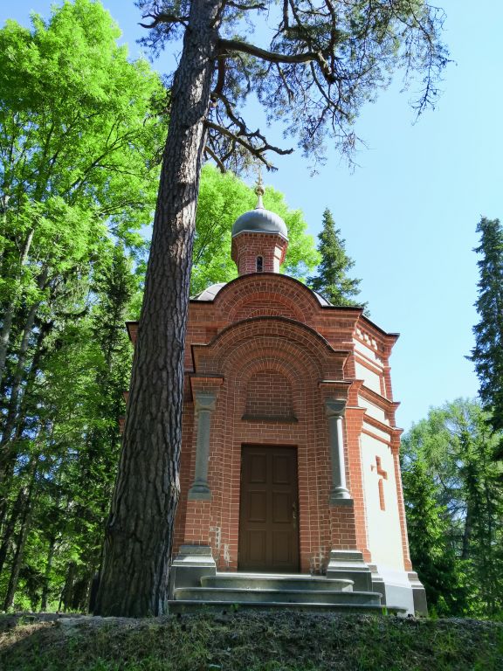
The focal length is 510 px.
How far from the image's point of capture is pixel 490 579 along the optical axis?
19.0 m

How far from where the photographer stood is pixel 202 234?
1798 cm

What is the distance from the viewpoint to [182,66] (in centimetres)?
721

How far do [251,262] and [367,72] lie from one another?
6053 mm

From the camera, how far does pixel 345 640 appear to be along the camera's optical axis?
3.85m

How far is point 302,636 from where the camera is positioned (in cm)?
391

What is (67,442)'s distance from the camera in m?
12.8

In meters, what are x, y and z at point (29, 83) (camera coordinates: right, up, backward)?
(-5.00, 5.67, -11.37)

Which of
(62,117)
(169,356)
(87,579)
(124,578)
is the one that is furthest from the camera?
(87,579)

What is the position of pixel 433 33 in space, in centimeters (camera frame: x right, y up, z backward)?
(303, 502, -841)

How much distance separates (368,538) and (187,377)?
14.8 feet

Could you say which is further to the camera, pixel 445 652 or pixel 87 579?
pixel 87 579

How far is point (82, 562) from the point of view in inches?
562

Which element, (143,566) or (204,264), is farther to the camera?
(204,264)

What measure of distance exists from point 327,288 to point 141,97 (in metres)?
13.1

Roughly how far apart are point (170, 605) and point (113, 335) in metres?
14.1

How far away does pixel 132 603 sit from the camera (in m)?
4.31

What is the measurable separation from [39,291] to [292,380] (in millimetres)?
5718

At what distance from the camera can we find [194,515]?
8211 millimetres

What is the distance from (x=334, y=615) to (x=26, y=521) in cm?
1045

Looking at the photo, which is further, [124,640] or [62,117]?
[62,117]

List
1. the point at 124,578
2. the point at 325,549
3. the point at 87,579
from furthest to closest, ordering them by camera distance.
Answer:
the point at 87,579 > the point at 325,549 > the point at 124,578

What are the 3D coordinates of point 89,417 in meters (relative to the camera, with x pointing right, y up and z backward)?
(-4.11, -2.07, -12.84)
